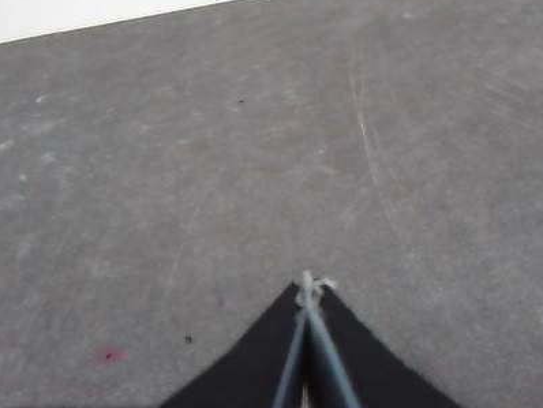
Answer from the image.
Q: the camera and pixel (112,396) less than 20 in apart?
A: yes
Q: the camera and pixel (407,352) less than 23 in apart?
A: yes
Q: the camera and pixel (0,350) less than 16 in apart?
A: yes
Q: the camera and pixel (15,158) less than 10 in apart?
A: no
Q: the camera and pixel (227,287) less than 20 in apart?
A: yes
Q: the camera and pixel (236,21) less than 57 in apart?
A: yes
